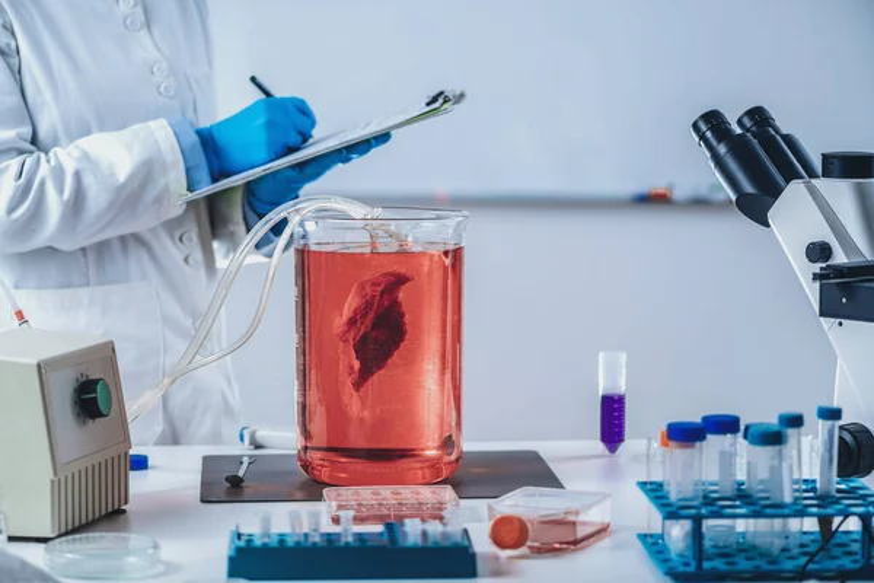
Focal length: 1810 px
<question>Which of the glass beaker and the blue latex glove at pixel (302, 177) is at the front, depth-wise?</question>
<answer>glass beaker</answer>
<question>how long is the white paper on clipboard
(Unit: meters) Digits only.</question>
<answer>0.30</answer>
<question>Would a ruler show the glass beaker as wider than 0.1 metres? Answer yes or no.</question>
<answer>Yes.</answer>
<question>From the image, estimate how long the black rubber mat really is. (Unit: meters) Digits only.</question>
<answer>0.33</answer>
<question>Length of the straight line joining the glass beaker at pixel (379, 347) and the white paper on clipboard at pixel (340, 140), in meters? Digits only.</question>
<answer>0.31</answer>
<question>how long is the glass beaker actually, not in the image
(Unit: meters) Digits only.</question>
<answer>0.25</answer>
